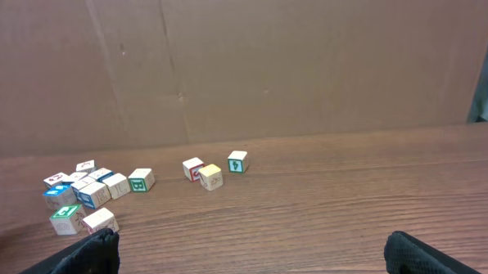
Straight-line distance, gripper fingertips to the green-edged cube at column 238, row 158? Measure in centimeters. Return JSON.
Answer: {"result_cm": 39.7}
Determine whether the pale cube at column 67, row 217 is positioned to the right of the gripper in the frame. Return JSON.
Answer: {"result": false}
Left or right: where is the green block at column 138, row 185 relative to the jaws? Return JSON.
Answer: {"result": "left"}
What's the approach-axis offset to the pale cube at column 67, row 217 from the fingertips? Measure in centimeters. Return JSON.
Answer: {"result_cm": 22.9}
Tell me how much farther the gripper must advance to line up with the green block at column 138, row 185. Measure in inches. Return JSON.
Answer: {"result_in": 12.6}
